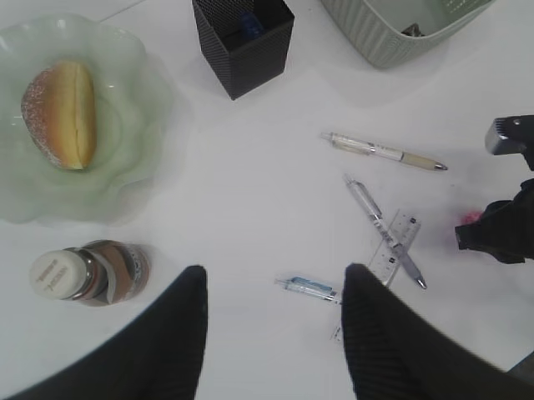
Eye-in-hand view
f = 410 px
### A card covers exactly one half of the image, left or right. Which half must it be if the bread at column 58, row 100 is showing?
Right

### If the grey pen at column 360, row 193 is nudged a bit to the right in the camera view, does the horizontal gap between it and the bottle at column 103, row 272 shrink?
No

### In a 1x2 grid whose cells are indexed by decreasing x, which cell contains the grey pen at column 360, row 193, column 0 or column 1?
Column 0

### To set a cup down as far from the bread at column 58, row 100 as possible, which side of the image should it go on, right or left?
Right

### Splitting the image down the middle and listing items per half, on which half's list, right or left, does the bottle at column 103, row 272 not appear?
Right

